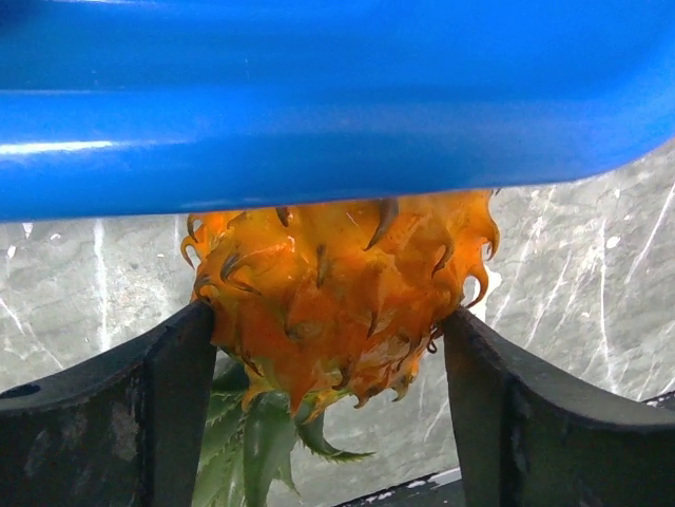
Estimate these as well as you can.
**Question:** Which object lies further away from the lens, pixel (89, 31) or pixel (454, 107)?
**Answer:** pixel (89, 31)

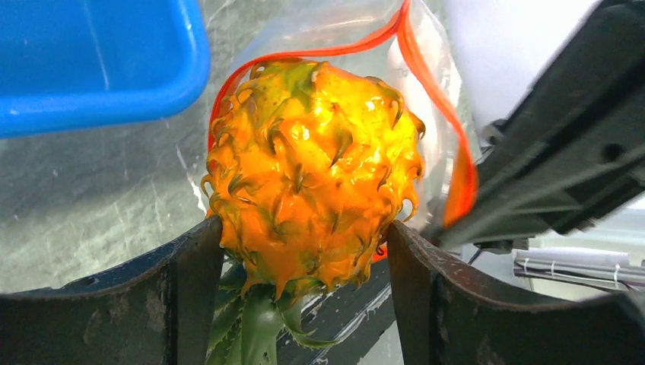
**Question:** Which object lies further away from the lens, pixel (528, 110) or pixel (503, 294)?
**Answer:** pixel (528, 110)

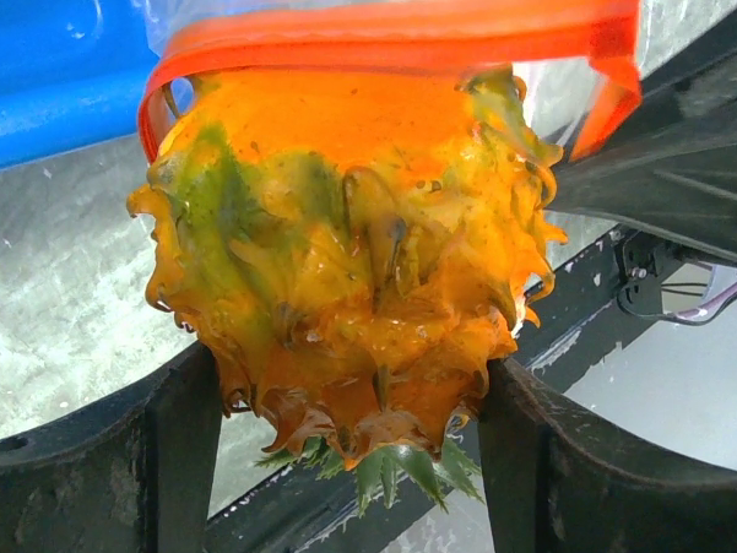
**Question:** Which object lies further away from the lens, pixel (722, 427) or pixel (209, 291)?
**Answer:** pixel (722, 427)

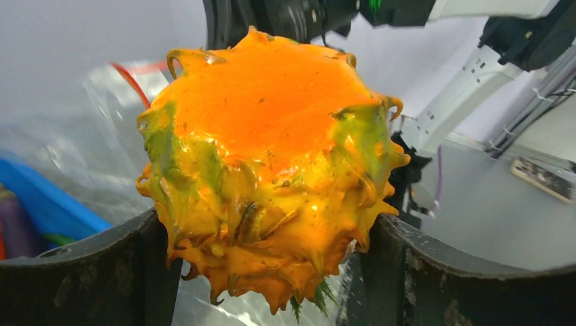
**Question:** Which object lies further away from the lens, pixel (119, 104) or pixel (475, 70)?
**Answer:** pixel (119, 104)

